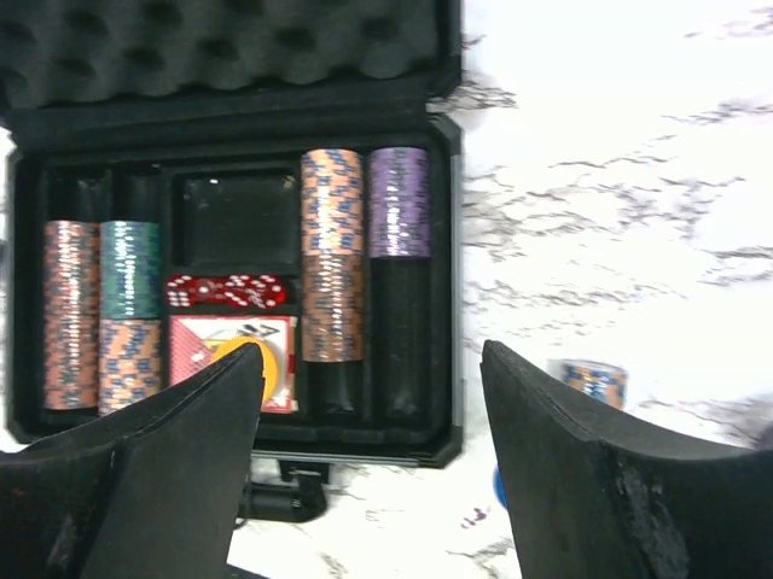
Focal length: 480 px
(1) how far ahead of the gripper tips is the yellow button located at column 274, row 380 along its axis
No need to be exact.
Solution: About 3 in along the axis.
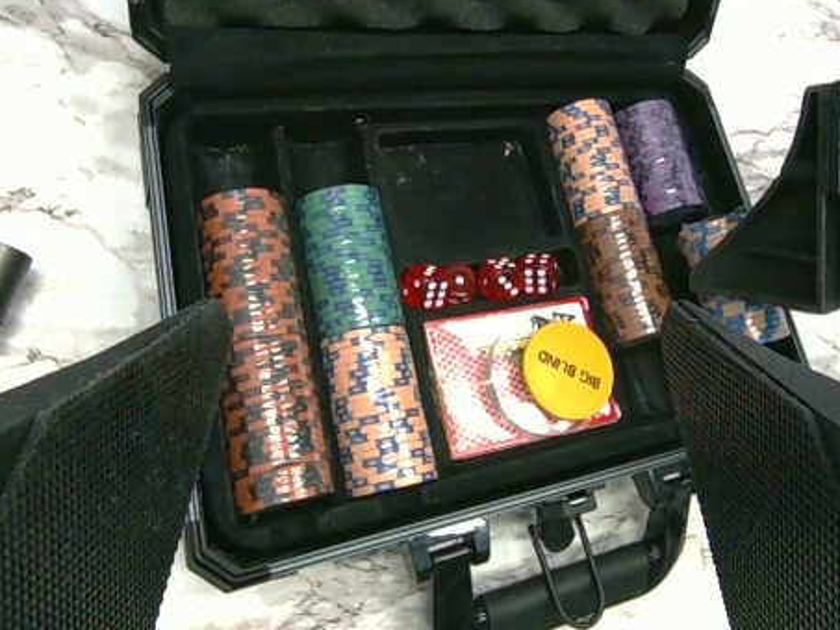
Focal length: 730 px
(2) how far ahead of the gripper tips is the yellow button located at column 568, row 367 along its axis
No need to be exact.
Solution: About 4 in along the axis.
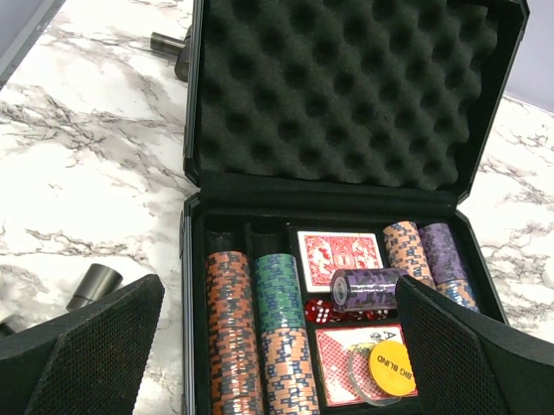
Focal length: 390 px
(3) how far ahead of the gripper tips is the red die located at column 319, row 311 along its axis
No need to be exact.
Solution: About 4 in along the axis.
